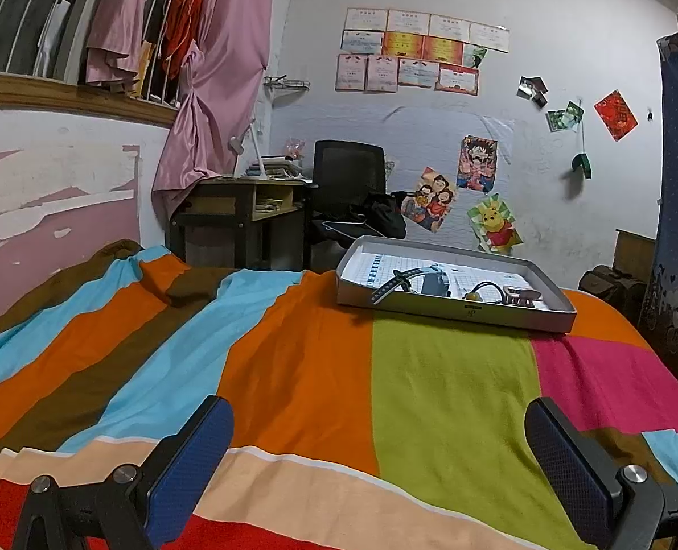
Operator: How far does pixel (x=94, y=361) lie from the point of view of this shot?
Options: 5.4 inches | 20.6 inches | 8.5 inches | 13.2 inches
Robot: 20.6 inches
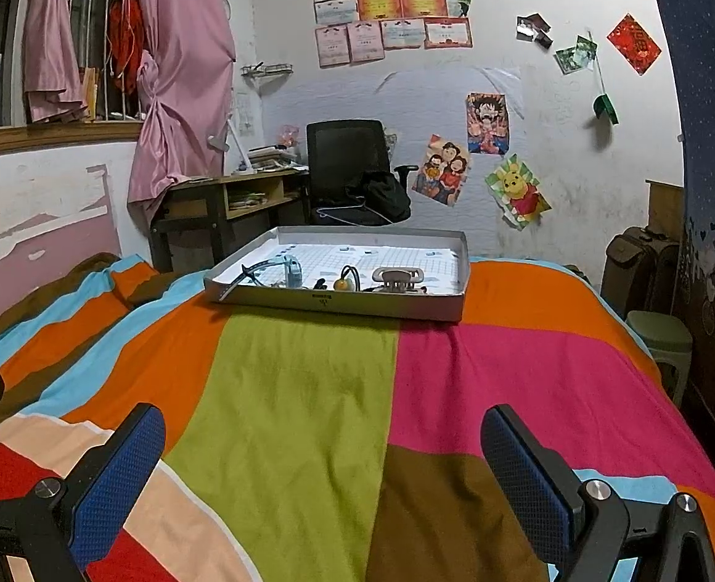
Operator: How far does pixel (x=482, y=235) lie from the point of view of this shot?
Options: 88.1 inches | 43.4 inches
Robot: 88.1 inches
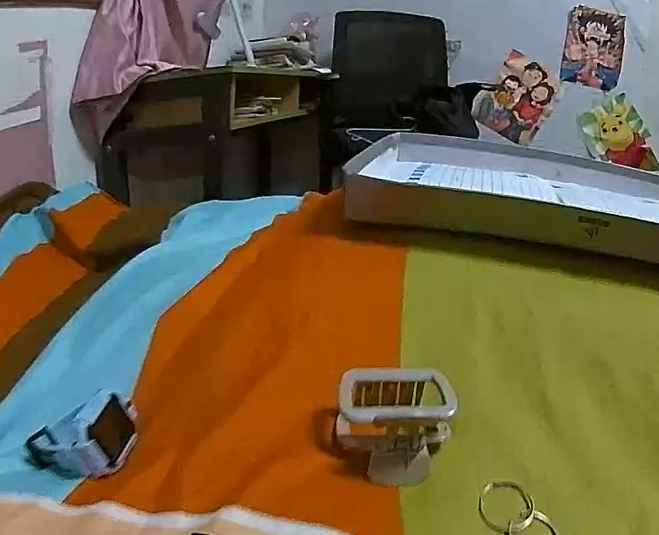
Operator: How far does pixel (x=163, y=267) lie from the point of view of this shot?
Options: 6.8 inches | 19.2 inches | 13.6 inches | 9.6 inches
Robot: 19.2 inches
